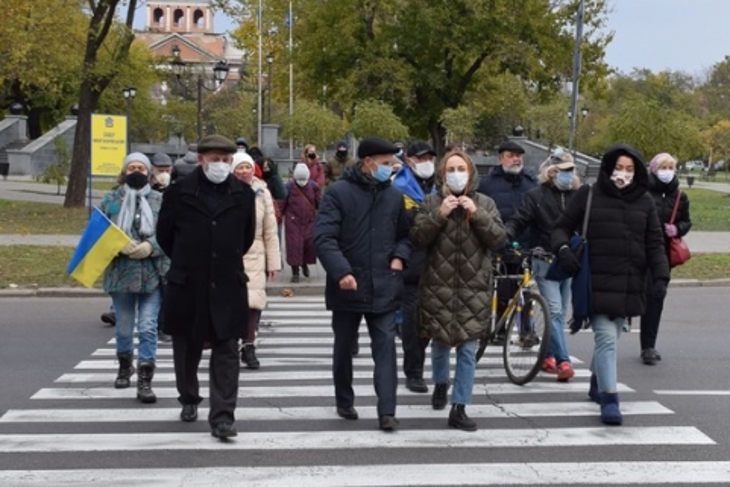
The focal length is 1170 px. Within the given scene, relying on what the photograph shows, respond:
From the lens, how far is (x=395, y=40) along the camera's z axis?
45.4 meters

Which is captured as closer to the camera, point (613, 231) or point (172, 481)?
point (172, 481)

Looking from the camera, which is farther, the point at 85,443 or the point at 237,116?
the point at 237,116

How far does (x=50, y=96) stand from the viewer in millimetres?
70648

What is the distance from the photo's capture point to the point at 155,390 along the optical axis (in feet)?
31.3

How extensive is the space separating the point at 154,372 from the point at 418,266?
2.47 meters

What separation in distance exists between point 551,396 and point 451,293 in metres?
1.65

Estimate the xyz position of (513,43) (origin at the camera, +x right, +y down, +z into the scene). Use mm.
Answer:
(5536, -7444, 43448)

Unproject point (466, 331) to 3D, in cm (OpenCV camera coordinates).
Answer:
(71, 61, 806)

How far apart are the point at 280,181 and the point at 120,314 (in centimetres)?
496

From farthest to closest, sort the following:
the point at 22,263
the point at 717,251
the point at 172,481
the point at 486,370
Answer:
1. the point at 717,251
2. the point at 22,263
3. the point at 486,370
4. the point at 172,481

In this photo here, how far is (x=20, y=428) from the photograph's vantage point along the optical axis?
8.15m

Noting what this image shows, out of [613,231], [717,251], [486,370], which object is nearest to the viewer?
[613,231]

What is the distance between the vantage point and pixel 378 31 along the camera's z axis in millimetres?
46027

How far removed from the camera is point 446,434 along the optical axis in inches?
311

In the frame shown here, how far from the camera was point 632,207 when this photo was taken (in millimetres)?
8105

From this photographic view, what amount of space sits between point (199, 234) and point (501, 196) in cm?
366

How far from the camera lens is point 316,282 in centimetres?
1773

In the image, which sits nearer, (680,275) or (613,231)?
(613,231)

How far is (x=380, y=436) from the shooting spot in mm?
7831

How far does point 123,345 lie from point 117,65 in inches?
845

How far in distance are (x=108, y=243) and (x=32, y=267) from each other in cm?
959

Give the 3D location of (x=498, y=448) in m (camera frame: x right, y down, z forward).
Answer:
(0.86, 1.32, 7.46)
